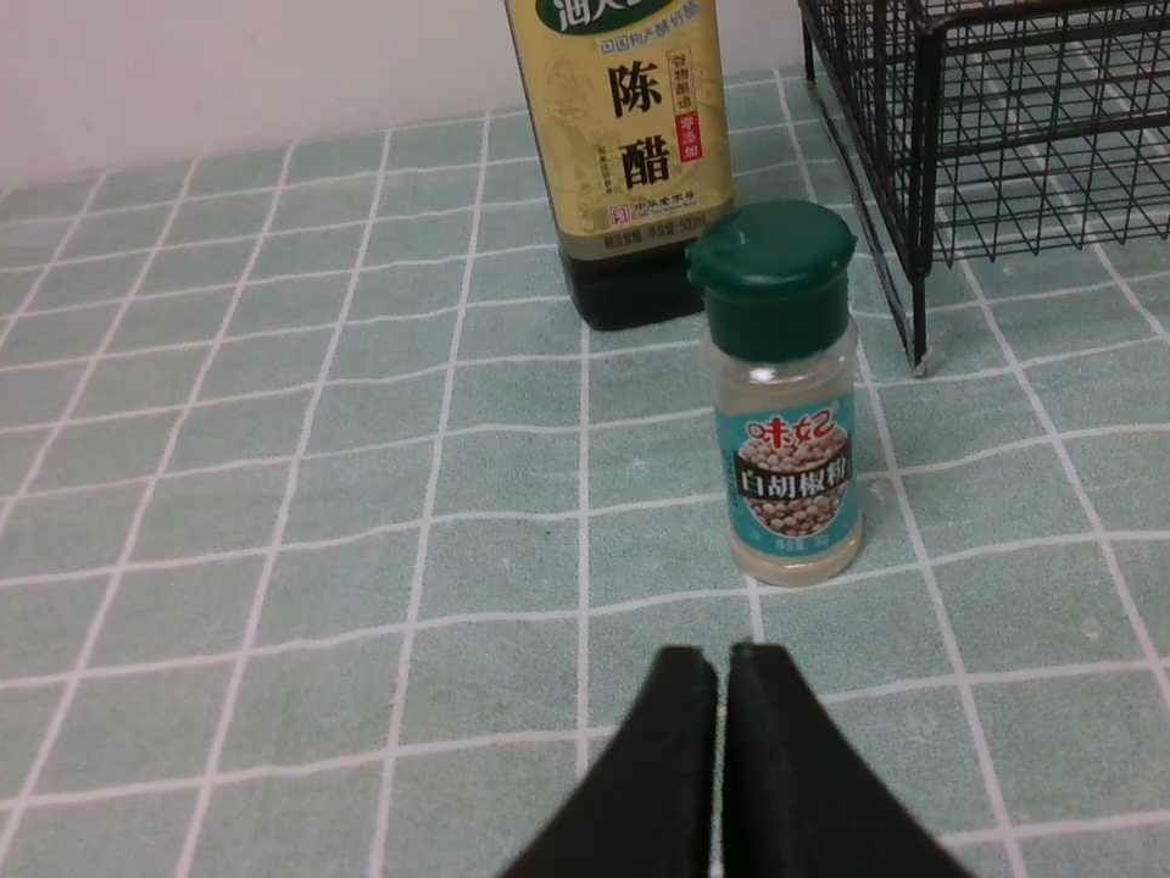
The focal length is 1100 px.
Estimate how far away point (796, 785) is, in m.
0.085
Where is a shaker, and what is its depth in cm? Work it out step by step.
Location: (783, 396)
Opposite edges: (714, 395), (854, 392)
Apparent size = √((854 − 714)² + (395 − 392)²) = 140 px
Physical size ≈ 3.4 cm
Distance from the camera = focal length × physical size ÷ apparent size = 1100 × 3.4 ÷ 140 = 26.7 cm
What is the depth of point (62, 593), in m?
0.329
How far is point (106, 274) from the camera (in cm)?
46.6
